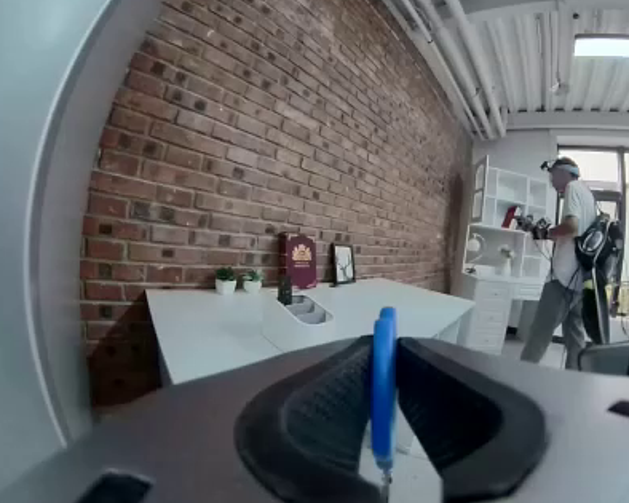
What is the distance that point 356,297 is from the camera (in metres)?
1.01

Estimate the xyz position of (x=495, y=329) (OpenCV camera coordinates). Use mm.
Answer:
(1614, 797, 1797)

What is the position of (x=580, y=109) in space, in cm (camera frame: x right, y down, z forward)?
(338.1, -183.9, 156.1)

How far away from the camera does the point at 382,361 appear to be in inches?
3.79

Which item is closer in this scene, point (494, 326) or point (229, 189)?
point (229, 189)

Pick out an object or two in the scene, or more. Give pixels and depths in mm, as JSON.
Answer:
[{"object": "blue-handled scissors", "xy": [383, 390], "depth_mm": 90}]

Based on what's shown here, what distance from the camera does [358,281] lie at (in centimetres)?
133.5

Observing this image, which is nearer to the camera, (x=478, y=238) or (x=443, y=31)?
(x=443, y=31)

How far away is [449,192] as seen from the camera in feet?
7.42

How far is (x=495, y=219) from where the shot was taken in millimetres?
2148

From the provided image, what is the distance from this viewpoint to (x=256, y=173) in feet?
2.95

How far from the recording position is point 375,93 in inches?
48.68

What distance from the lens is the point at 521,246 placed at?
6.723 ft

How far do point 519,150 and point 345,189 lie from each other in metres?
3.03

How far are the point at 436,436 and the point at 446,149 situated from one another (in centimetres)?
262.1

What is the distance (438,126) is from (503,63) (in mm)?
1133

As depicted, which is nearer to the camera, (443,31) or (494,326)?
(443,31)

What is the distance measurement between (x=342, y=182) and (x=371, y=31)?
1008mm
